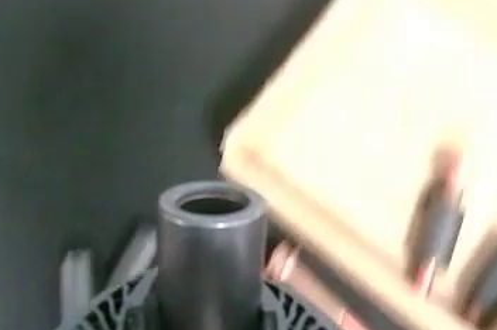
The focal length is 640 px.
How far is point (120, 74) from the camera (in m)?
0.37
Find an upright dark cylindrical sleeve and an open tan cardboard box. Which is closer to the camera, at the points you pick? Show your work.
Upright dark cylindrical sleeve: at (209, 234), depth ≈ 11.4 cm
Open tan cardboard box: at (410, 59), depth ≈ 34.8 cm
Depths: 11.4 < 34.8
Closer: upright dark cylindrical sleeve
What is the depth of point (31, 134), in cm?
37.2
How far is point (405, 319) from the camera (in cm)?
30.4
